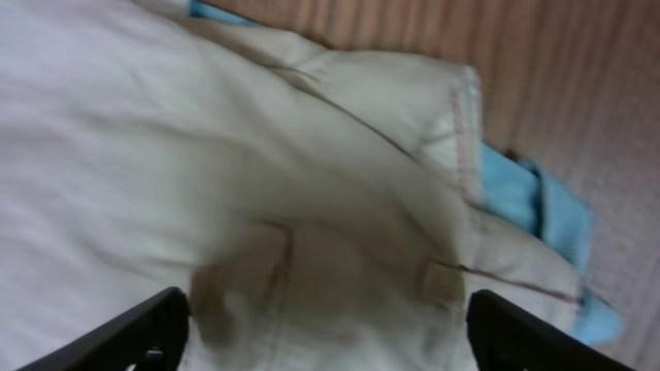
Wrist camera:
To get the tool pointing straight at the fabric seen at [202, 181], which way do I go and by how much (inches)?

1.6 inches left, 1.0 inches up

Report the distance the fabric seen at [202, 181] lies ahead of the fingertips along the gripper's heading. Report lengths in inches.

1.1 inches

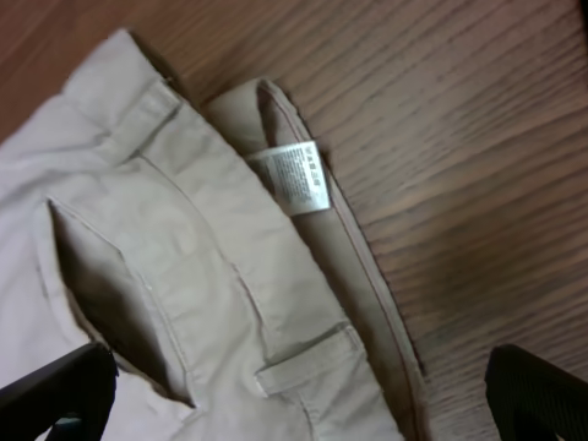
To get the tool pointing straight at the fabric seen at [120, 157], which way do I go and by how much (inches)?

3.8 inches left, 0.5 inches up

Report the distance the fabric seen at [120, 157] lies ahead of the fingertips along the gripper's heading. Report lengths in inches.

5.2 inches

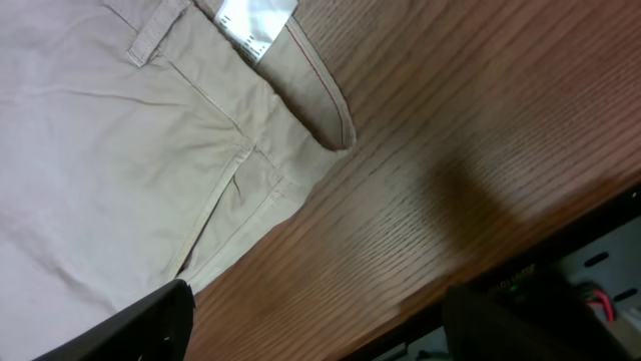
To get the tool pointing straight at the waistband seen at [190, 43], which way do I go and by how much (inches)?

3.4 inches left, 2.5 inches up

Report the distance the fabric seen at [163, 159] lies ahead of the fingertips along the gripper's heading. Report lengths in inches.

6.4 inches

